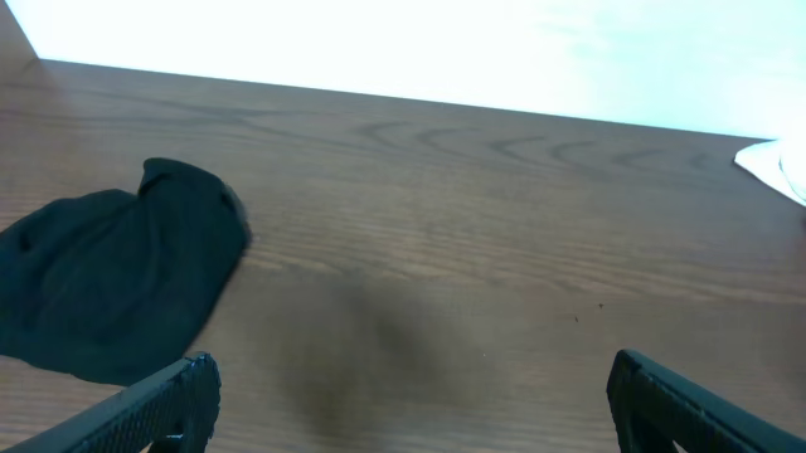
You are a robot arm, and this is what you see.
Relative to where the hand is now, is the black fabric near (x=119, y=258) left or right?
Options: right | left
left

Quick check: fingertips to the black fabric, along the approach axis, how far?
Options: 24.7 cm | 58.6 cm | 38.0 cm
24.7 cm

